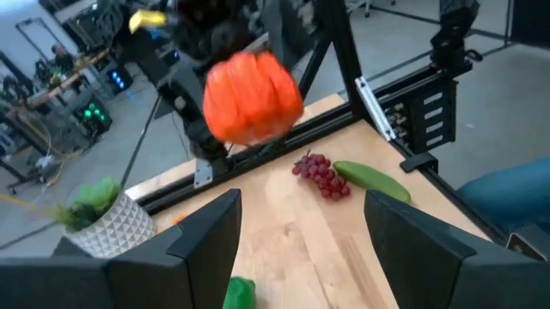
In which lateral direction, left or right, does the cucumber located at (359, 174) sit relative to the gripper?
right

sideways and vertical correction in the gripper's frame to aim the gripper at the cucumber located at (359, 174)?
right: 13.7 cm; down: 14.5 cm

